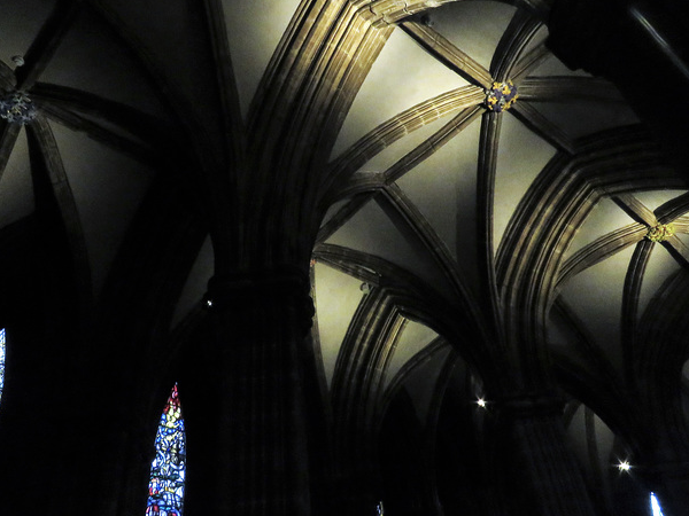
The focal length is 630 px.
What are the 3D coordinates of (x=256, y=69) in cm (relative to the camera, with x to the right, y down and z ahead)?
(-131, -282, 942)

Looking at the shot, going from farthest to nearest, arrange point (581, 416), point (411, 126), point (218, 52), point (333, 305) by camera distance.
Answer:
point (581, 416) > point (333, 305) > point (411, 126) > point (218, 52)

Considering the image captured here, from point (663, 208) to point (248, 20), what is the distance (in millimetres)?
9455

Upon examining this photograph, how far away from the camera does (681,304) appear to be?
49.3 ft

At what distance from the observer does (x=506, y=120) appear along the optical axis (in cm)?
1159

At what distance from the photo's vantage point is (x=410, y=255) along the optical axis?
1334cm

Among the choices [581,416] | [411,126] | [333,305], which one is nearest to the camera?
[411,126]

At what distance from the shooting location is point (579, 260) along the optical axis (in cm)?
1377

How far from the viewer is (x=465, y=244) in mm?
13034

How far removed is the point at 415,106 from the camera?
35.7 ft

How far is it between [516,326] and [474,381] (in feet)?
19.9

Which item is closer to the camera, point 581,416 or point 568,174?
point 568,174

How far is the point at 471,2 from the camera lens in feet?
31.6

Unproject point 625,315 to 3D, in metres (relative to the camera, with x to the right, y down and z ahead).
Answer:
(6.69, 1.38, 15.31)

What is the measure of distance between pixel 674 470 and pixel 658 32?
1296cm

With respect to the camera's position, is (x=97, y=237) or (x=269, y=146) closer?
(x=269, y=146)

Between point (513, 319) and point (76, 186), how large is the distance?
8.67 m

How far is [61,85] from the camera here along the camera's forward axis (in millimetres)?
9947

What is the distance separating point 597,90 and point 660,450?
8.57 metres

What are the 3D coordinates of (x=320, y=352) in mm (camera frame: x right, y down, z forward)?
(-553, 2212, 14828)

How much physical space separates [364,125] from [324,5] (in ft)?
7.46

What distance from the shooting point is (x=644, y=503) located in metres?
21.7
